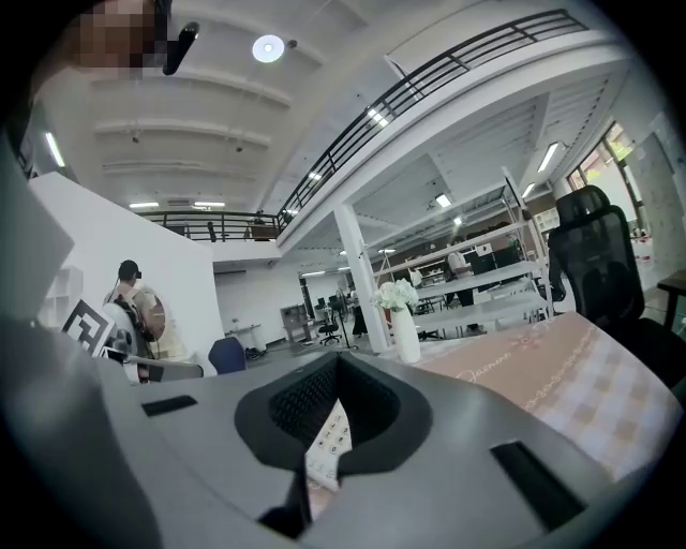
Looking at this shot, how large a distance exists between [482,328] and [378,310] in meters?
1.81

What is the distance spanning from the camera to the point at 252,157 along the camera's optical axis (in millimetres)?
4564

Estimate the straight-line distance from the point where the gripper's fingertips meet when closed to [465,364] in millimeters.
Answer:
437

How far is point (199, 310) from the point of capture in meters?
1.59

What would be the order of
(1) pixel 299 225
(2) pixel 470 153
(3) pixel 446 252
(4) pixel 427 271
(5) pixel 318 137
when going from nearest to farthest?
(3) pixel 446 252 < (2) pixel 470 153 < (1) pixel 299 225 < (5) pixel 318 137 < (4) pixel 427 271

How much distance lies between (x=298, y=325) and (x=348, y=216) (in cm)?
399.3

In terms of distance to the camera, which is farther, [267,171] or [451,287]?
[267,171]

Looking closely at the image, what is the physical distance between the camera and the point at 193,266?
167.1 centimetres

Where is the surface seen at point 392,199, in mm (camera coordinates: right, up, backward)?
(1086, 1509, -3109)

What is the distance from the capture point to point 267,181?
186.36 inches

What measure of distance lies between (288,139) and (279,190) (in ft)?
10.48

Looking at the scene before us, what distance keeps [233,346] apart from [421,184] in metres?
3.96

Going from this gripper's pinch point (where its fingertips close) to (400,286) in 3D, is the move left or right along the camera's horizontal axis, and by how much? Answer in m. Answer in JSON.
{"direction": "right", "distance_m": 0.179}

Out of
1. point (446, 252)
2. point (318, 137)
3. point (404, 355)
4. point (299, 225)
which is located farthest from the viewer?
point (318, 137)

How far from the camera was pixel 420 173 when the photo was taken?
2.33 m

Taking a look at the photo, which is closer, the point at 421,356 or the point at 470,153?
the point at 421,356

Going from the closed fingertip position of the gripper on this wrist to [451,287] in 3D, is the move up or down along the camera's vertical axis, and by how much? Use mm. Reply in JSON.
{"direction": "down", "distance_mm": 117}

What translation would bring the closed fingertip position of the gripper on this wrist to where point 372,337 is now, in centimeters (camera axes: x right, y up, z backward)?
(46.8, -89.3, -211.9)

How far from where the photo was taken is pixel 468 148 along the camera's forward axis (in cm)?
165.6

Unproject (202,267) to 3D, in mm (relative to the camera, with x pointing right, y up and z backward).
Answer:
(-1844, 63, -1755)

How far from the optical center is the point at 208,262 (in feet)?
6.03

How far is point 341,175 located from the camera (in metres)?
2.19

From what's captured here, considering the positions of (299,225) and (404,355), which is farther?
(299,225)

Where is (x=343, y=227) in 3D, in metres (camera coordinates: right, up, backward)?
(0.043, 0.678, -2.404)

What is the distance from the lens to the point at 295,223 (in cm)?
331.3

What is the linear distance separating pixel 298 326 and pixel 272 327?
2.732ft

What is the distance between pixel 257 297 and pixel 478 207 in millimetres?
5431
